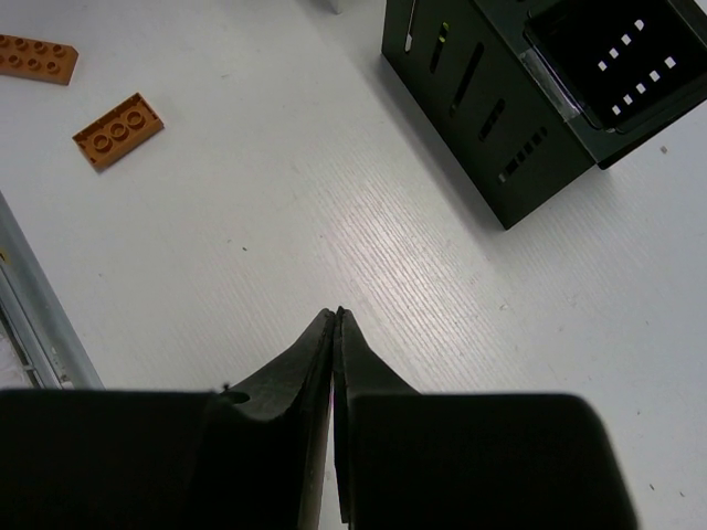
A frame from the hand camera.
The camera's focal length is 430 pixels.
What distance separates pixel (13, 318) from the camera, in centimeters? Its depth is about 32.6 centimeters.
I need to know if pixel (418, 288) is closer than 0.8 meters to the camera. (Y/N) Y
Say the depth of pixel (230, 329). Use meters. Close to 0.327 meters.
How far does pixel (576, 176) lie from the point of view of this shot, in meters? It's 0.236 meters away.
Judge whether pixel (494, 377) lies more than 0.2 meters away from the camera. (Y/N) Y
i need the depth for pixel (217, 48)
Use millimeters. That's 371 millimeters.
